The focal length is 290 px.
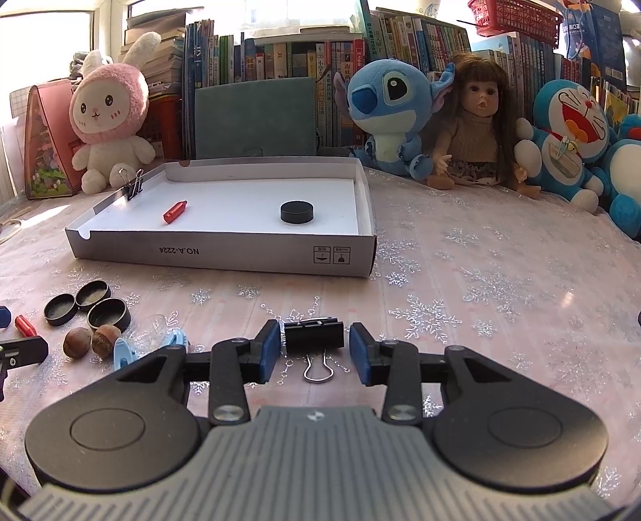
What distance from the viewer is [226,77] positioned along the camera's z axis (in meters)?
0.493

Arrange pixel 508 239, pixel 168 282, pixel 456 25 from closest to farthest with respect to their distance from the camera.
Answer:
1. pixel 168 282
2. pixel 508 239
3. pixel 456 25

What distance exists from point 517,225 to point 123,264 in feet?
1.420

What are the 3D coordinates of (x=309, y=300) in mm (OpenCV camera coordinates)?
(-5, 31, 203)

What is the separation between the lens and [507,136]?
39.0 centimetres

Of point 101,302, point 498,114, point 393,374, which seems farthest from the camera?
point 498,114

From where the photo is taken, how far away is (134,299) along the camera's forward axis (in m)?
0.198

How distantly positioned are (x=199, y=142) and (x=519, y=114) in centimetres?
55.8

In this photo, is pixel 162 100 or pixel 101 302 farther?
pixel 162 100

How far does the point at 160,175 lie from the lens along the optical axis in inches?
15.91

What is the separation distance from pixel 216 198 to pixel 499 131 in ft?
1.476

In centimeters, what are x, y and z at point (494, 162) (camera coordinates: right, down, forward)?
(29.4, -15.3, 41.5)

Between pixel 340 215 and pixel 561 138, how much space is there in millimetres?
435

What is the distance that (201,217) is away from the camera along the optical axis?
0.311 metres

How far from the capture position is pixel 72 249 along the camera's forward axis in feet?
0.769

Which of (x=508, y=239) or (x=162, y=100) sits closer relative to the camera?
(x=508, y=239)

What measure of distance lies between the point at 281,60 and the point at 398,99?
26.6cm

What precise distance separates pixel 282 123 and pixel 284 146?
39 mm

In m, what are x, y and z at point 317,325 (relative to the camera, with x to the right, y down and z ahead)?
(0.001, 0.036, 0.151)

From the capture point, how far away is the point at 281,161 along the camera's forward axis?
1.323ft

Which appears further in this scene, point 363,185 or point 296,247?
point 363,185

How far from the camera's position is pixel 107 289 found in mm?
197

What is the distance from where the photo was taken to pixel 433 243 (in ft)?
0.888
